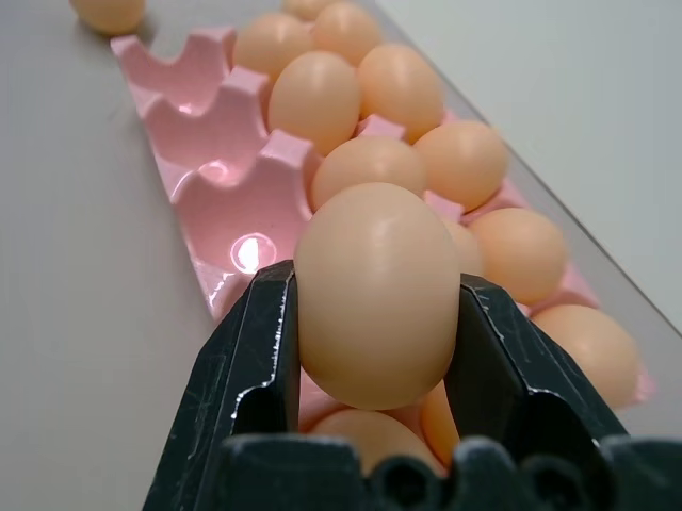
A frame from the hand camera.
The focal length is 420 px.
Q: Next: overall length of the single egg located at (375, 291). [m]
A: 0.047
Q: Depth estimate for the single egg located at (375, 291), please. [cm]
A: 7.7
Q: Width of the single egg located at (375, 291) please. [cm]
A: 3.1
